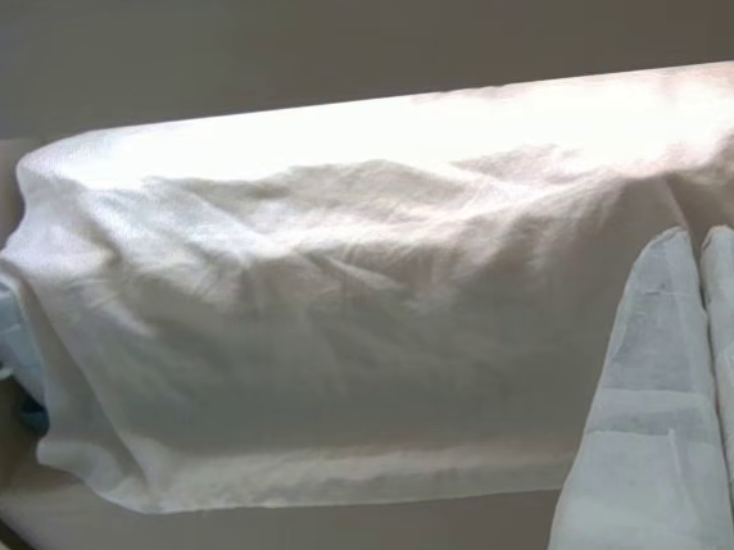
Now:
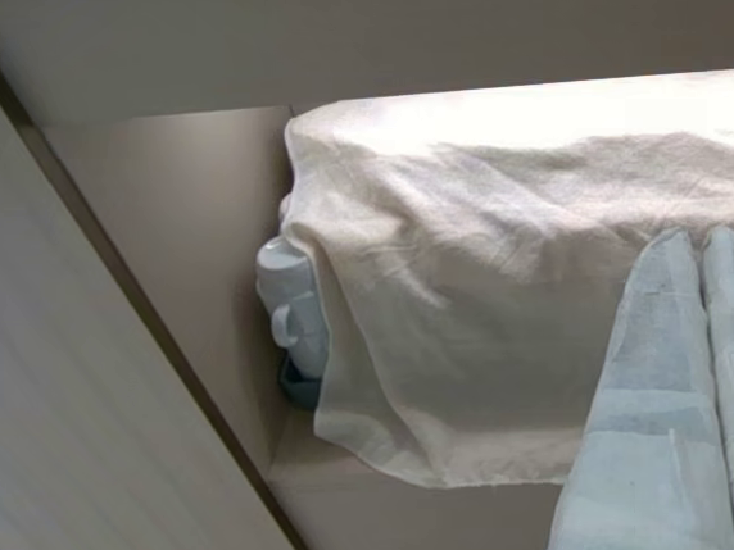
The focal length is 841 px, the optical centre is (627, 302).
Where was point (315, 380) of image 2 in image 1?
[43, 410]
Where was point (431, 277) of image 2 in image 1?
[140, 308]
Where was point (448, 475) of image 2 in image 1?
[166, 500]
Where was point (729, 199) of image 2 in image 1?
[423, 223]
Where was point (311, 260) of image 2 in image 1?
[15, 295]
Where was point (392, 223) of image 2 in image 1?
[101, 256]
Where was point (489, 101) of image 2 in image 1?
[207, 133]
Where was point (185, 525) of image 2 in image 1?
out of view
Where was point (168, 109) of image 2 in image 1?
out of view
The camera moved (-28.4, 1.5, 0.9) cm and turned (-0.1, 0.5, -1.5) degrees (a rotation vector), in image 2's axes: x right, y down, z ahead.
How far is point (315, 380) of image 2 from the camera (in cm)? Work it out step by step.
Match in image 1: (43, 410)
Lens distortion: small
Without the rotation = (43, 410) rotated by (0.1, -0.5, 1.5) degrees = (30, 394)
Parallax in x = 30 - 315 = -285 px
Pixels from centre = 30 - 627 = -597 px
Depth = (focal length * move right - pixels from centre * move ahead) / parallax = (841 * (-28.4) - (-597) * 0.9) / (-285) = (-23884.4 - (-537.3)) / (-285) = -23347.1 / (-285) = 81.9 cm
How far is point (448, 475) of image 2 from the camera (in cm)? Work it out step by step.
Match in image 1: (166, 500)
Lens distortion: small
Without the rotation = (166, 500) rotated by (0.1, -0.5, 1.5) degrees = (152, 487)
Parallax in x = 152 - 448 = -296 px
Pixels from centre = 152 - 627 = -475 px
Depth = (focal length * move right - pixels from centre * move ahead) / parallax = (841 * (-28.4) - (-475) * 0.9) / (-296) = (-23884.4 - (-427.5)) / (-296) = -23456.9 / (-296) = 79.2 cm
